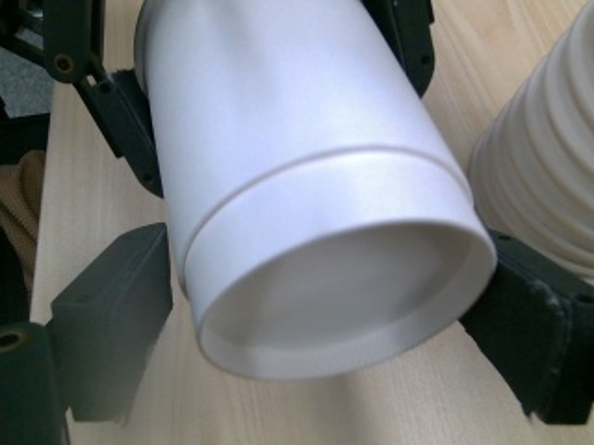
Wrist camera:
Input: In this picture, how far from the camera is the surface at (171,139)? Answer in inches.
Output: Approximately 3.5 in.
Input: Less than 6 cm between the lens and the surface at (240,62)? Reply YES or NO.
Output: NO.
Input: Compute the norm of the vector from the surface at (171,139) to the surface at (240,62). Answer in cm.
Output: Approximately 2.3 cm.
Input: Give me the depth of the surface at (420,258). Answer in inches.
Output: Approximately 3.5 in.
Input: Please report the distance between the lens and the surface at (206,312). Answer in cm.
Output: Approximately 7.4 cm.
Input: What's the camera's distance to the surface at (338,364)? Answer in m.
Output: Approximately 0.099 m.
